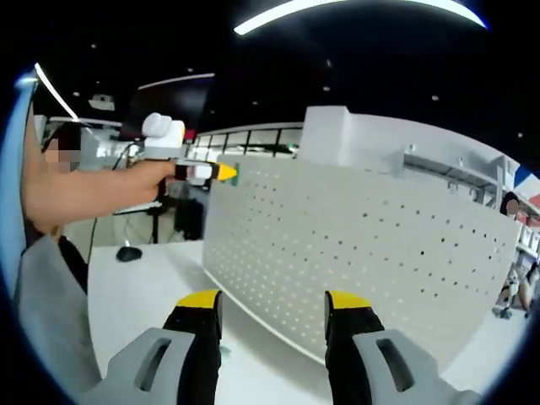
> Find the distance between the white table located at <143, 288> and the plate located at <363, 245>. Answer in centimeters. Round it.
Approximately 51 centimeters
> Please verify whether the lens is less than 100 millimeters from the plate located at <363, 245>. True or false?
False
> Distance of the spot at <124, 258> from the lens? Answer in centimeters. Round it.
Approximately 41 centimeters
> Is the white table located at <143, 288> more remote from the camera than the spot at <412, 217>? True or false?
True
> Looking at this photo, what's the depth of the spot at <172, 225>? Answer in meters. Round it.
Approximately 2.91 meters
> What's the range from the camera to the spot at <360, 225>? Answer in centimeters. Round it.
Approximately 24 centimeters
